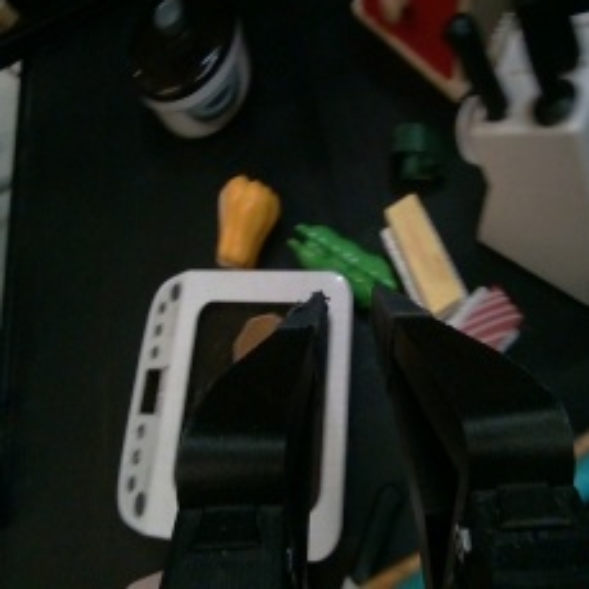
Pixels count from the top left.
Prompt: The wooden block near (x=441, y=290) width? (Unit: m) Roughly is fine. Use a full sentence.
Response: A grasp on the wooden block near (x=441, y=290) requires a jaw opening of about 0.03 m.

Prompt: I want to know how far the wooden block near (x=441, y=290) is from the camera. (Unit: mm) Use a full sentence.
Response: The wooden block near (x=441, y=290) sits 296 mm from the camera.

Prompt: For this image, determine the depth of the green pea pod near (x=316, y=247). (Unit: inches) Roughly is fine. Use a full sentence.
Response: The green pea pod near (x=316, y=247) has a depth from the camera of 13 in.

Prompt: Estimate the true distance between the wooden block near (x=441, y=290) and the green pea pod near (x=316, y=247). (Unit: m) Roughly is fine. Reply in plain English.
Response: Straight-line distance, the wooden block near (x=441, y=290) to the green pea pod near (x=316, y=247): 0.10 m.

